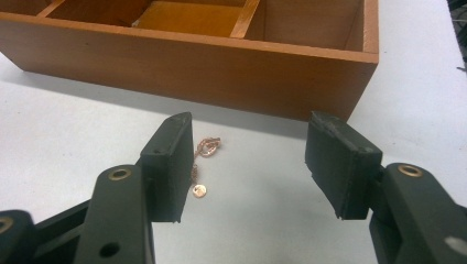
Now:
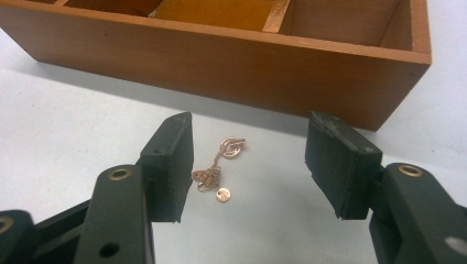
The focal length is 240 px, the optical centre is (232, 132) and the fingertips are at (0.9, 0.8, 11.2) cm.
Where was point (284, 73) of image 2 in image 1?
[253, 75]
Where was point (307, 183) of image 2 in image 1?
[291, 180]
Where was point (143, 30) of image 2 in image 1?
[121, 38]
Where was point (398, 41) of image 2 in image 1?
[356, 43]
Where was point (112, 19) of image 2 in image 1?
[92, 29]
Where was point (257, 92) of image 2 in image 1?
[230, 94]
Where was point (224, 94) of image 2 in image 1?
[201, 96]
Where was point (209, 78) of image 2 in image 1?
[186, 82]
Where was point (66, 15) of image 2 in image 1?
[48, 26]
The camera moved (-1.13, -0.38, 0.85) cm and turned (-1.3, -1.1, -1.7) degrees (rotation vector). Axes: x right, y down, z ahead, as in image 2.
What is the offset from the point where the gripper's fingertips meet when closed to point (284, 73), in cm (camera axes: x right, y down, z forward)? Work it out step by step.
Same point in image 1: (253, 75)
Lens distortion: small
Without the rotation = (253, 75) rotated by (1.3, 1.1, 1.7) degrees = (260, 70)
Shift in x = 260 − 284 = -24 px
Pixels from centre = 260 − 232 = 28 px
Depth = (focal length × move right − pixels from centre × move ahead) ÷ shift = (240 × (-1.13) − 28 × 0.85) ÷ (-24) = (-271.2 − 23.8) ÷ (-24) = -295 ÷ (-24) = 12.3 cm
Right of the camera = (x − centre x) × depth ÷ focal length = (284 − 232) × 12.3 ÷ 240 = 2.7 cm
Down from the camera = (y − centre y) × depth ÷ focal length = (73 − 132) × 12.3 ÷ 240 = -3.0 cm
From the fingertips = (right, down, depth) − fingertips = (2.7, -3.0, 12.3) − (0.9, 0.8, 11.2) = (1.8, -3.8, 1.1) cm
Between the fingers? no
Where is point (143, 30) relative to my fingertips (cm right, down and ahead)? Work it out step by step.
Same point in image 1: (121, 38)
Lens distortion: small
Without the rotation = (121, 38) rotated by (1.3, 1.1, 1.7) degrees = (128, 29)
Shift in x = 128 − 143 = -15 px
Pixels from centre = 128 − 232 = -104 px
Depth = (focal length × move right − pixels from centre × move ahead) ÷ shift = (240 × (-1.13) − (-104) × 0.85) ÷ (-15) = (-271.2 − (-88.4)) ÷ (-15) = -182.8 ÷ (-15) = 12.2 cm
Right of the camera = (x − centre x) × depth ÷ focal length = (143 − 232) × 12.2 ÷ 240 = -4.5 cm
Down from the camera = (y − centre y) × depth ÷ focal length = (30 − 132) × 12.2 ÷ 240 = -5.2 cm
From the fingertips = (right, down, depth) − fingertips = (-4.5, -5.2, 12.2) − (0.9, 0.8, 11.2) = (-5.4, -6.0, 1.0) cm
Between the fingers? no
